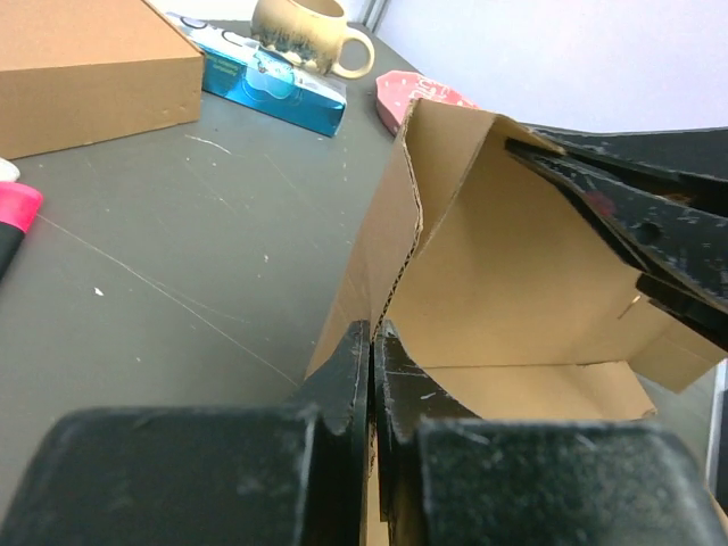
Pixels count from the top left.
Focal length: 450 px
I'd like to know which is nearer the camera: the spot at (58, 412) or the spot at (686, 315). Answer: The spot at (686, 315).
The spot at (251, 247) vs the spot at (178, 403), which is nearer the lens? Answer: The spot at (178, 403).
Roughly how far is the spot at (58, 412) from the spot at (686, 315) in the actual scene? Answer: Approx. 28.0 cm.
